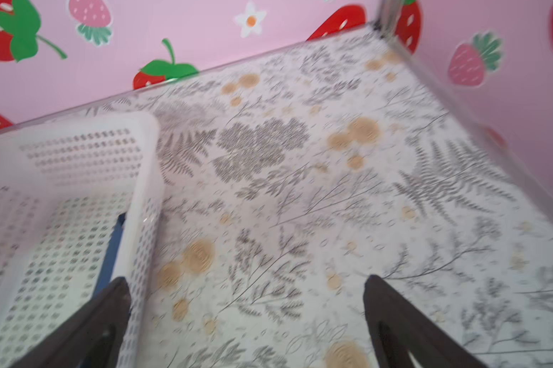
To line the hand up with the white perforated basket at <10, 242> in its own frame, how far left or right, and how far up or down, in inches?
12.4in to the left, then 6.1in down.
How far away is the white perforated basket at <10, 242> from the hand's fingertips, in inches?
15.5in.
